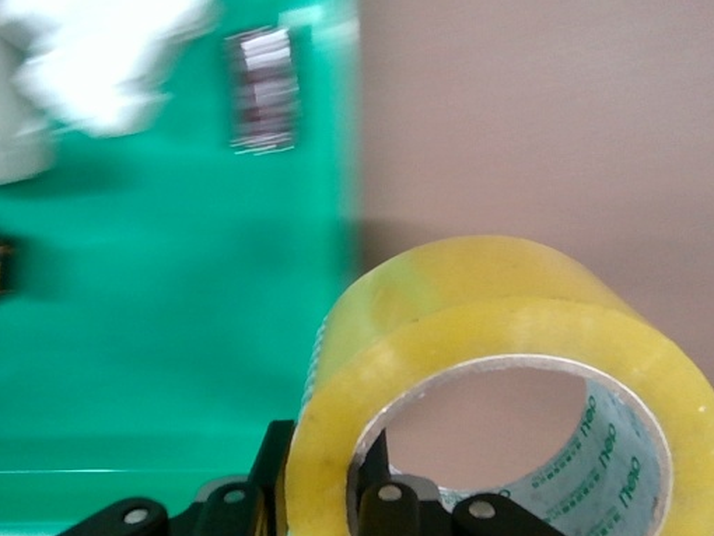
depth reading for the spot at (x=223, y=252) (cm)	27.6
the spot at (x=417, y=358) distance from lens (cm)	11.9
Distance (the spot at (x=52, y=37), the spot at (x=661, y=242)) (cm)	29.8
further back: the spot at (x=667, y=269) or the spot at (x=52, y=37)	spot at (x=667, y=269)
depth of the spot at (x=661, y=242) (cm)	27.6
sensor-to-spot at (x=475, y=128) distance (cm)	25.8
